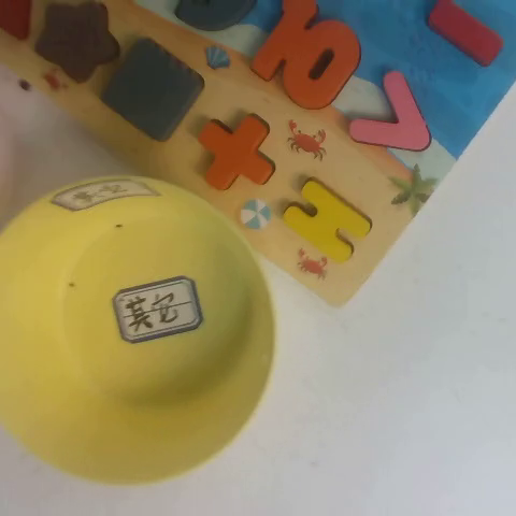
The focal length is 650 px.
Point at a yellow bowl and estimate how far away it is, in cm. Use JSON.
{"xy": [137, 321], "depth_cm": 30.2}
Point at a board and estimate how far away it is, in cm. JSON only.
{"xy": [320, 177], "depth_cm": 29.6}
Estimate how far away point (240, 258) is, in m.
0.295
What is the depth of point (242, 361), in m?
0.293
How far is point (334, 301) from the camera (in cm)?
30.1
